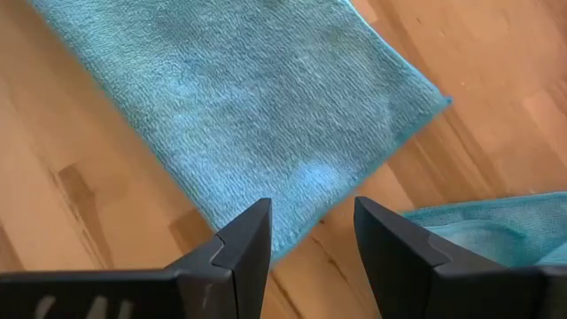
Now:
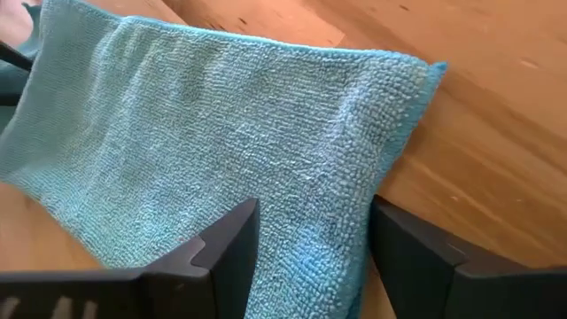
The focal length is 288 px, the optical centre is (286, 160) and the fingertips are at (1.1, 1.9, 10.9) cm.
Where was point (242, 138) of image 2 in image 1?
[300, 67]
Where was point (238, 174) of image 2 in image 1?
[286, 91]
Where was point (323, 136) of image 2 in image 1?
[359, 103]
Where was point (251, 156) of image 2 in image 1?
[301, 84]
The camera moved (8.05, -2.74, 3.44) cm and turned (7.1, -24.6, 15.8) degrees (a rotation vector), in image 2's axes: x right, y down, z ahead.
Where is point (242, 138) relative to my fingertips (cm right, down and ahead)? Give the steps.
Same point in image 1: (300, 67)
Lens distortion: small
Corrected for the turn = (300, 67) rotated by (-7.1, 24.6, -15.8) degrees = (406, 80)
Shift in x = 406 − 242 = 164 px
Pixels from centre = 406 − 286 = 120 px
Depth = (focal length × move right − pixels from centre × move ahead) ÷ shift = (288 × 8.05 − 120 × 3.44) ÷ 164 = (2318.4 − 412.8) ÷ 164 = 1905.6 ÷ 164 = 11.6 cm
Right of the camera = (x − centre x) × depth ÷ focal length = (242 − 286) × 11.6 ÷ 288 = -1.8 cm
Down from the camera = (y − centre y) × depth ÷ focal length = (138 − 160) × 11.6 ÷ 288 = -0.9 cm
Offset = (right, down, depth) − fingertips = (-1.8, -0.9, 11.6) − (1.1, 1.9, 10.9) = (-2.9, -2.8, 0.7) cm
If I closed now, would that point be between the fingertips? no
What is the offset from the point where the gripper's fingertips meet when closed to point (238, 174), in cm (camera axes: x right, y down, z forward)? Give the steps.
Same point in image 1: (286, 91)
Lens distortion: small
Corrected for the turn = (286, 91) rotated by (-7.1, 24.6, -15.8) degrees = (399, 109)
Shift in x = 399 − 238 = 161 px
Pixels from centre = 399 − 286 = 113 px
Depth = (focal length × move right − pixels from centre × move ahead) ÷ shift = (288 × 8.05 − 113 × 3.44) ÷ 161 = (2318.4 − 388.72) ÷ 161 = 1929.68 ÷ 161 = 12.0 cm
Right of the camera = (x − centre x) × depth ÷ focal length = (238 − 286) × 12.0 ÷ 288 = -2.0 cm
Down from the camera = (y − centre y) × depth ÷ focal length = (174 − 160) × 12.0 ÷ 288 = 0.6 cm
Offset = (right, down, depth) − fingertips = (-2.0, 0.6, 12.0) − (1.1, 1.9, 10.9) = (-3.1, -1.3, 1.1) cm
If I closed now, would that point be between the fingertips? maybe
